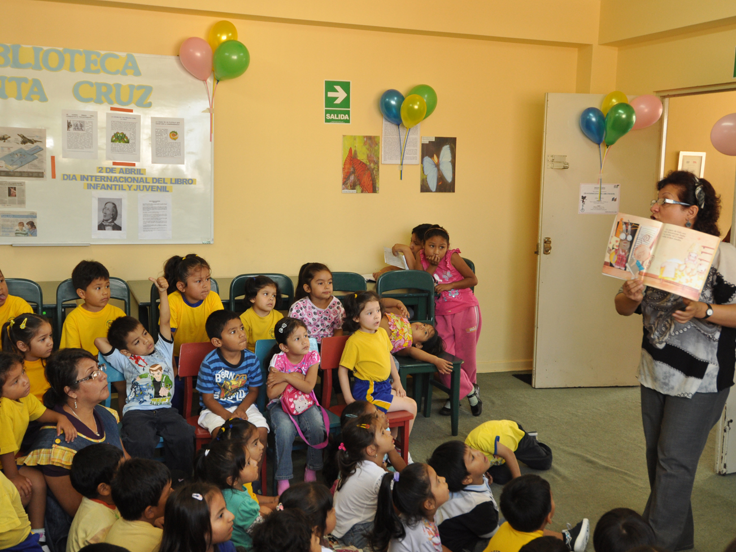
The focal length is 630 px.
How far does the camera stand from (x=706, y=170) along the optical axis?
6.19m

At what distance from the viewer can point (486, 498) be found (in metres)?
2.52

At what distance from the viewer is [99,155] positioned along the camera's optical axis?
13.4 feet

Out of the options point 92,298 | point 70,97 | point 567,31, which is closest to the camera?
point 92,298

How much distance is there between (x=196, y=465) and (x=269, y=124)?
276 centimetres

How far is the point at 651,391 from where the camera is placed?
8.04ft

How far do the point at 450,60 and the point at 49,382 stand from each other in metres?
3.66

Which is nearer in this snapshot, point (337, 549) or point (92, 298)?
point (337, 549)

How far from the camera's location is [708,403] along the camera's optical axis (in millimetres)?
2327

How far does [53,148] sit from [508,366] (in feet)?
12.4

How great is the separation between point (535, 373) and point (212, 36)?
11.0 feet

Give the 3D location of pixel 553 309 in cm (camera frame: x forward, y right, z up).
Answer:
(480, 141, -25)

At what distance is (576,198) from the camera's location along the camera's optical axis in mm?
4739

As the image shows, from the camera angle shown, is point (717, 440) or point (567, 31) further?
point (567, 31)

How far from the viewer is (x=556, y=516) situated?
282 cm

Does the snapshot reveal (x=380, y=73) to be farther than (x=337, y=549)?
Yes

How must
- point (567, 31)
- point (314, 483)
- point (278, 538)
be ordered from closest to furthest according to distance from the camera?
point (278, 538) → point (314, 483) → point (567, 31)

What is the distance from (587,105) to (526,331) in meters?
1.84

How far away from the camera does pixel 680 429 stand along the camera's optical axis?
2.34 m

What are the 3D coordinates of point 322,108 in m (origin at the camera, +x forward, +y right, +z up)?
(4.54, -0.33, 1.21)

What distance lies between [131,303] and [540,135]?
337 cm

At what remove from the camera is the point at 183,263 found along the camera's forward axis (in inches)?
136

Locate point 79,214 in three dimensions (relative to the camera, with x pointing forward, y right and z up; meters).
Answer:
(4.08, -1.91, 0.40)
